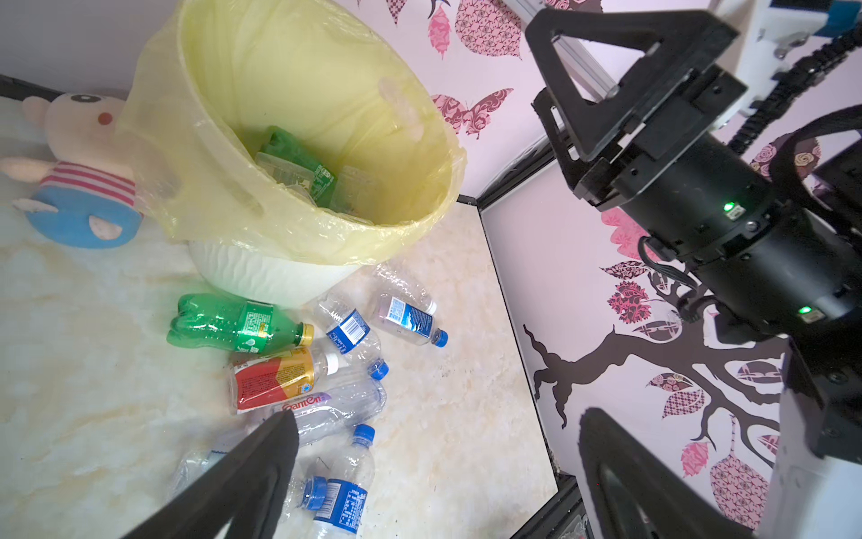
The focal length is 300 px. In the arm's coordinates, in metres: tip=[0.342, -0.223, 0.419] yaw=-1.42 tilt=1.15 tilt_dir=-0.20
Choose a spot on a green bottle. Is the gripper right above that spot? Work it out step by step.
Green bottle: at (222, 322)
Where the gripper would land: (228, 453)
Error right in the image ≈ -0.053 m
Error up in the image ≈ 0.125 m
Image right, in the arm's axes = (cos(yaw), sin(yaw)) = (cos(-1.42), sin(-1.42)) = (0.150, -0.989)
Image up, in the arm's axes = (-sin(yaw), cos(yaw)) = (0.989, 0.150)
Move = error right × image right + error up × image up = -0.053 × (0.150, -0.989) + 0.125 × (0.989, 0.150) = (0.116, 0.071) m
Goal = tip + move = (0.342, -0.223) + (0.116, 0.071) = (0.458, -0.152) m
Length of the move = √(0.116² + 0.071²) = 0.136 m
Lined up (within 0.02 m)? 0.136 ≥ 0.02, so no
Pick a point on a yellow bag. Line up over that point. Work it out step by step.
Yellow bag: at (244, 66)
Where the gripper would land: (228, 453)
Error right in the image ≈ -0.121 m (measured parallel to the ground, though from here the point appears right of the landing spot)
Error up in the image ≈ 0.336 m
Image right, in the arm's axes = (cos(yaw), sin(yaw)) = (cos(-1.42), sin(-1.42)) = (0.150, -0.989)
Image up, in the arm's axes = (-sin(yaw), cos(yaw)) = (0.989, 0.150)
Move = error right × image right + error up × image up = -0.121 × (0.150, -0.989) + 0.336 × (0.989, 0.150) = (0.314, 0.170) m
Goal = tip + move = (0.342, -0.223) + (0.314, 0.170) = (0.656, -0.053) m
Length of the move = √(0.314² + 0.170²) = 0.357 m
Lined up already (within 0.02 m)? 0.357 ≥ 0.02, so no
